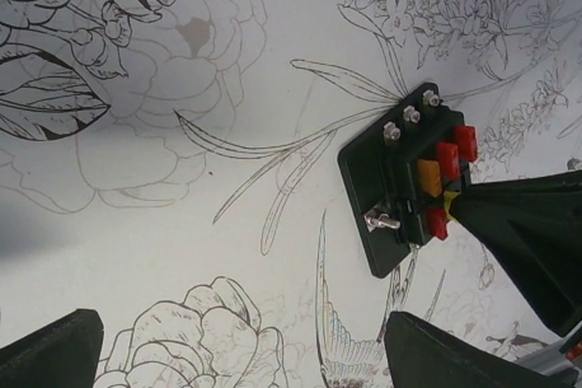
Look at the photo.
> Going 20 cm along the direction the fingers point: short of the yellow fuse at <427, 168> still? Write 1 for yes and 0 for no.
0
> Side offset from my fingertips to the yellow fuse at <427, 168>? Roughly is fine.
4 in right
